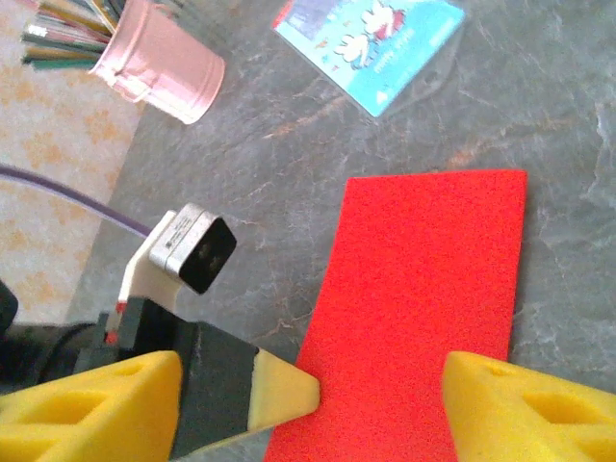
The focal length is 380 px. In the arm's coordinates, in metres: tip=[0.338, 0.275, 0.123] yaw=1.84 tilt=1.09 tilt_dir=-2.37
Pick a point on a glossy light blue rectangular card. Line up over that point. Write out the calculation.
Glossy light blue rectangular card: pixel (371, 39)
Spot straight below the gripper: (472, 383)
Error right in the image: about -0.029 m
Error up in the image: about 0.230 m
Image right, in the arm's axes = (cos(yaw), sin(yaw)) = (cos(1.84), sin(1.84)) = (-0.266, 0.964)
Image up, in the arm's axes = (-sin(yaw), cos(yaw)) = (-0.964, -0.266)
Move = error right * image right + error up * image up = -0.029 * (-0.266, 0.964) + 0.230 * (-0.964, -0.266) = (-0.214, -0.089) m
New position = tip + move = (0.338, 0.275) + (-0.214, -0.089) = (0.124, 0.186) m
Length of the move = sqrt((-0.214)^2 + (-0.089)^2) = 0.232 m
Already lined up (within 0.02 m)? 0.232 >= 0.02, so no
